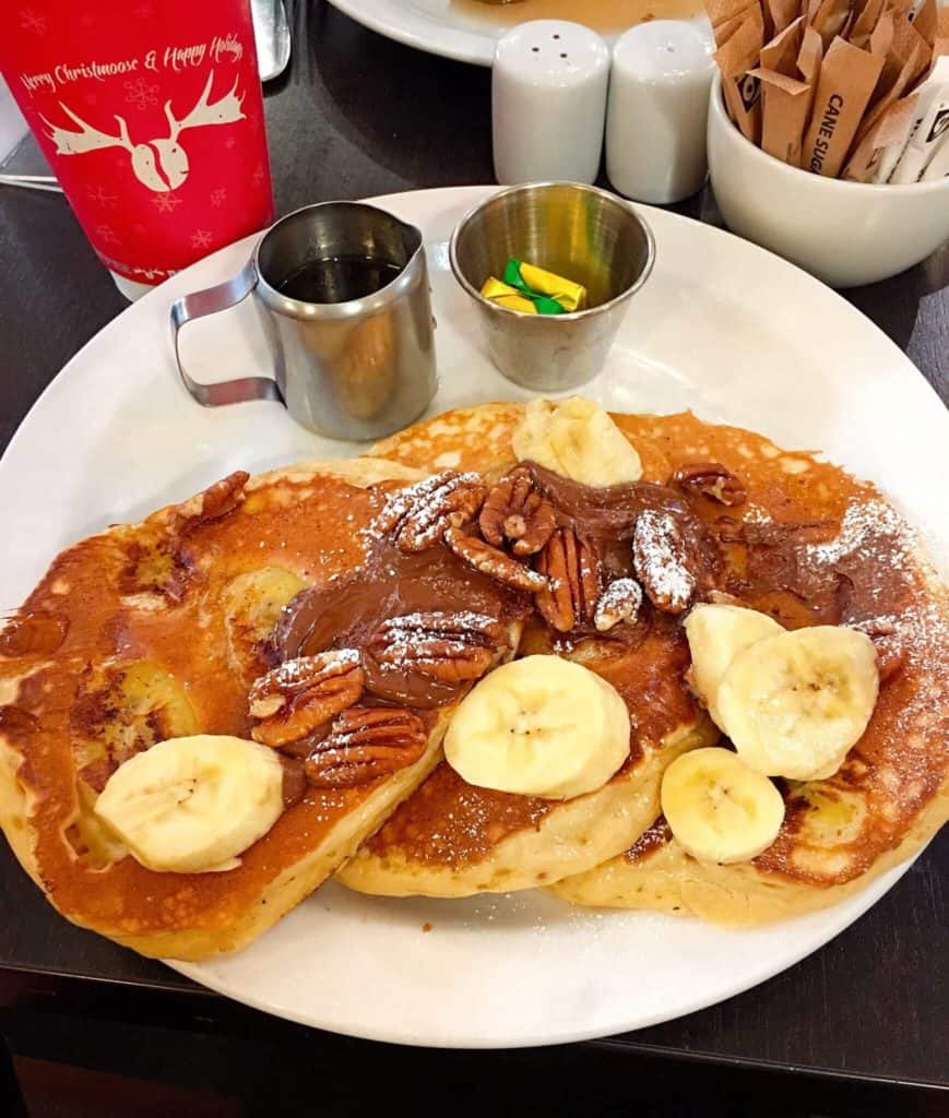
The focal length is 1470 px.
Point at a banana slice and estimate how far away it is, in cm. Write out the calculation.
Position in the image: (193, 801)
Edge pixels: (102, 820), (281, 782)
Size in pixels = √((281 − 102)² + (820 − 782)²) = 183 px
True size ≈ 4.3 cm
Distance from the camera = focal length × true size / size in pixels = 1470 × 4.3 / 183 = 34.5 cm
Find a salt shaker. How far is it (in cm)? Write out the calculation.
Position in the image: (660, 110)
Edge pixels: (651, 200), (666, 19)
Size in pixels = √((666 − 651)² + (200 − 19)²) = 182 px
True size ≈ 6.0 cm
Distance from the camera = focal length × true size / size in pixels = 1470 × 6.0 / 182 = 48.5 cm
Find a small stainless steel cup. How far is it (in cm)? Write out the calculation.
Position in the image: (332, 339)
Edge pixels: (256, 247), (419, 415)
Size in pixels = √((419 − 256)² + (415 − 247)²) = 234 px
True size ≈ 7.0 cm
Distance from the camera = focal length × true size / size in pixels = 1470 × 7.0 / 234 = 44.0 cm
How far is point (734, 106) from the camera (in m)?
0.449
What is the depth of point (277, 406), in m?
0.466
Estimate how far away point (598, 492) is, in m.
0.410
